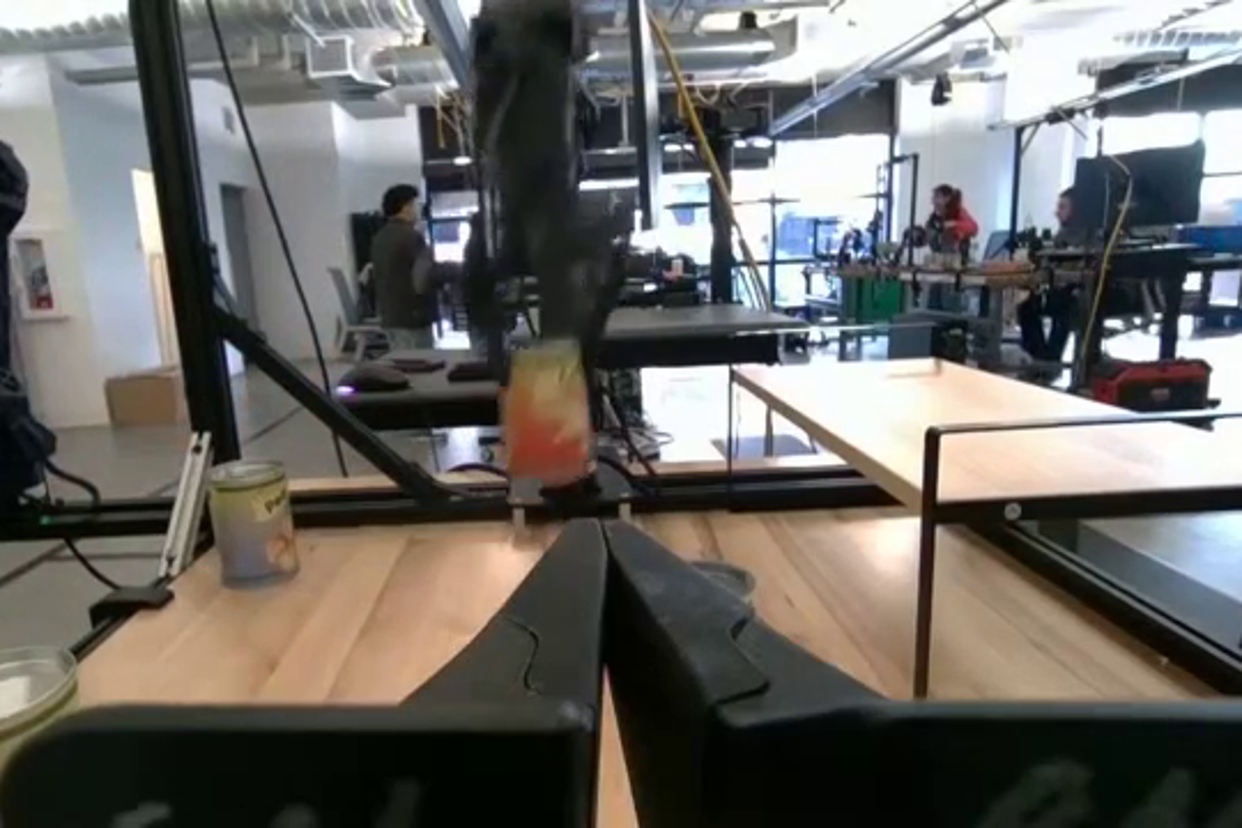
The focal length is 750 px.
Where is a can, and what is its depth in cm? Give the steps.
Position in the image: (249, 481)
Edges: (243, 460), (261, 585)
Size in pixels = √((261 − 243)² + (585 − 460)²) = 126 px
Actual size ≈ 10.8 cm
Distance from the camera = focal length × actual size / size in pixels = 750 × 10.8 / 126 = 64.3 cm
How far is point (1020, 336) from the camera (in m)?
4.296
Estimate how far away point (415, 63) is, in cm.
478.3
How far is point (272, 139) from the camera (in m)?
4.886
